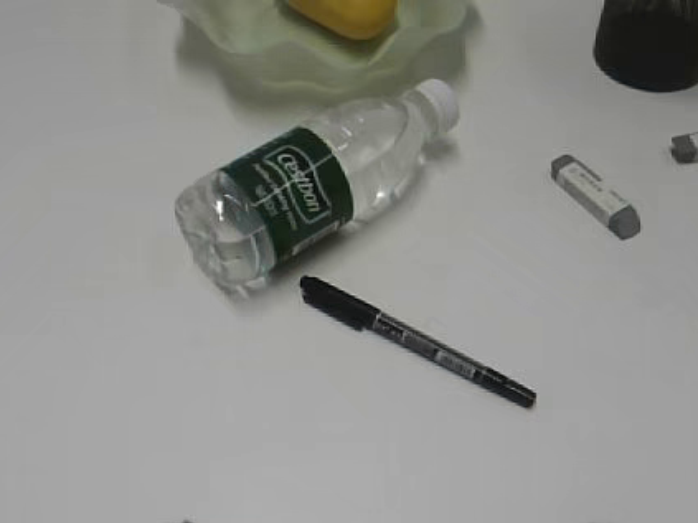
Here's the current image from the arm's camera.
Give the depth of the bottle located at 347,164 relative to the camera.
That's 43.3 centimetres.
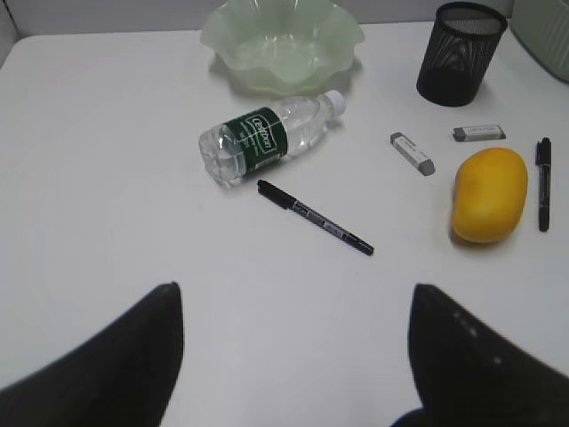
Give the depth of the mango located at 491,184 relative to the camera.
That's 40.5 centimetres.
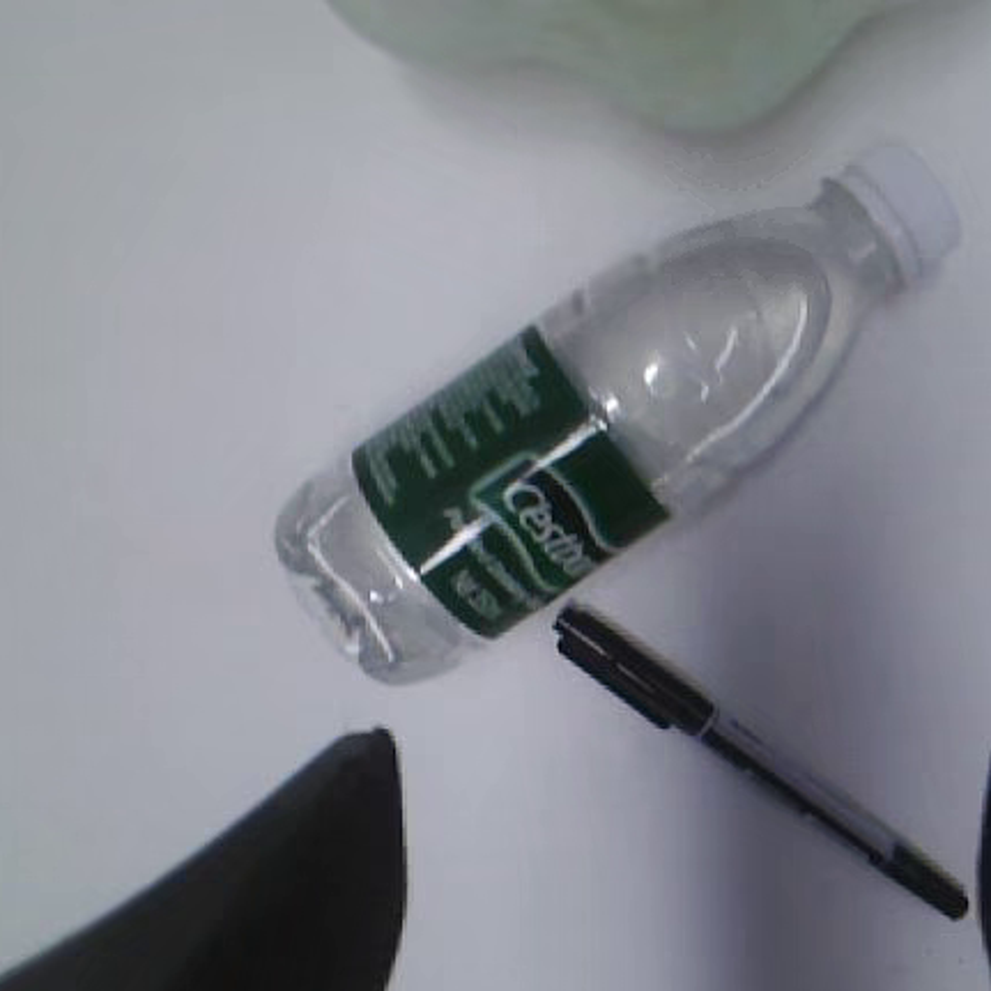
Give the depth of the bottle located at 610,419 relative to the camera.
That's 24.9 centimetres.
